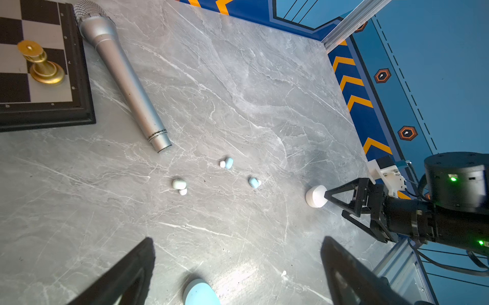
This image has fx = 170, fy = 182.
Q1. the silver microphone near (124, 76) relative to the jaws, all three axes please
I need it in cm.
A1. 16.9cm to the left, 6.3cm up, 21.9cm forward

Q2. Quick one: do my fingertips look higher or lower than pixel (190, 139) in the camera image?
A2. lower

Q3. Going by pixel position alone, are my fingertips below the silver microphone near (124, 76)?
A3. yes

